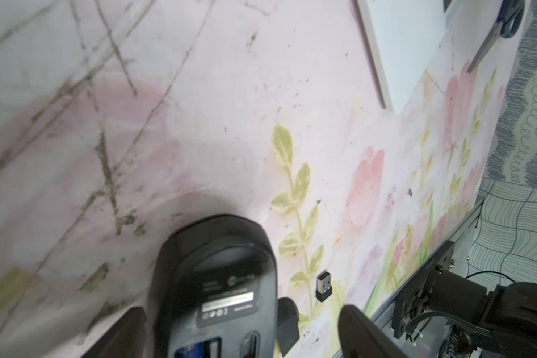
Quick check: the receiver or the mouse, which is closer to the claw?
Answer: The mouse.
